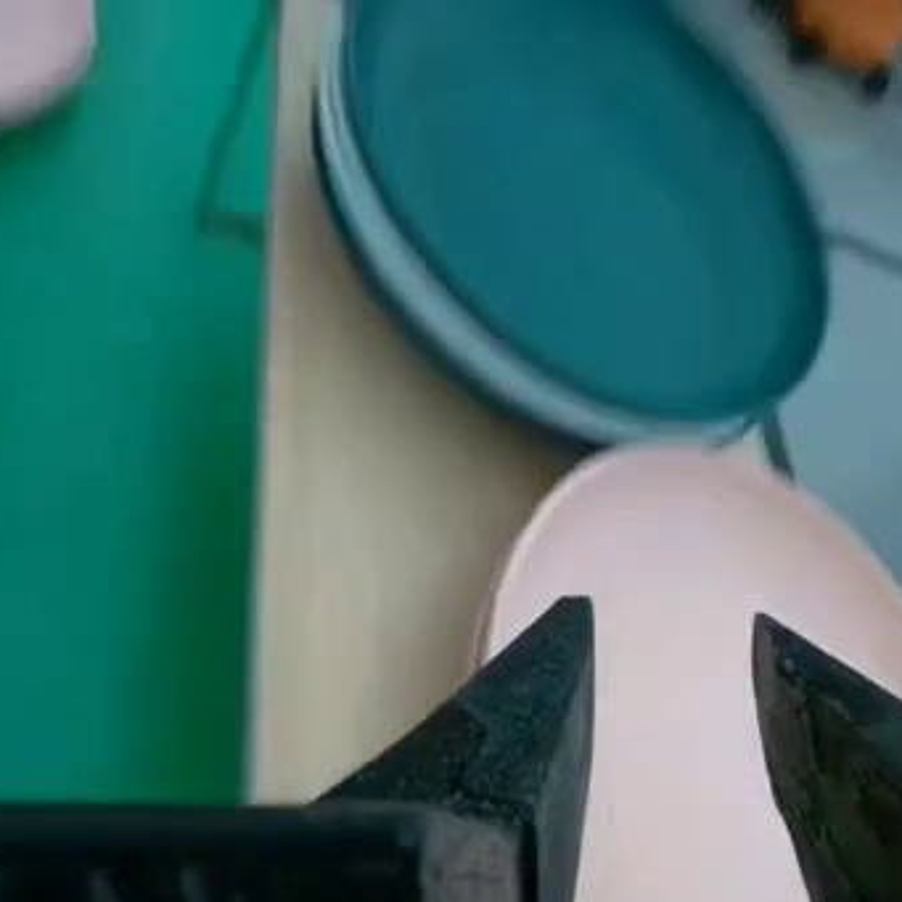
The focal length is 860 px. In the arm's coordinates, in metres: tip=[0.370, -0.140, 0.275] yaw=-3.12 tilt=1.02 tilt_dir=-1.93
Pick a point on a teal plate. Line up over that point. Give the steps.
Teal plate: at (583, 173)
Where the gripper would land: (213, 870)
Error right in the picture: about 0.038 m
Error up in the picture: about 0.197 m
Picture right, in the arm's axes = (cos(yaw), sin(yaw)) = (cos(-3.12), sin(-3.12)) = (-1.000, -0.022)
Picture up, in the arm's axes = (-sin(yaw), cos(yaw)) = (0.022, -1.000)
Move = error right * picture right + error up * picture up = 0.038 * (-1.000, -0.022) + 0.197 * (0.022, -1.000) = (-0.034, -0.198) m
Goal = tip + move = (0.370, -0.140) + (-0.034, -0.198) = (0.336, -0.338) m
Distance to move = sqrt((-0.034)^2 + (-0.198)^2) = 0.201 m
Already lined up (within 0.02 m)? 0.201 >= 0.02, so no
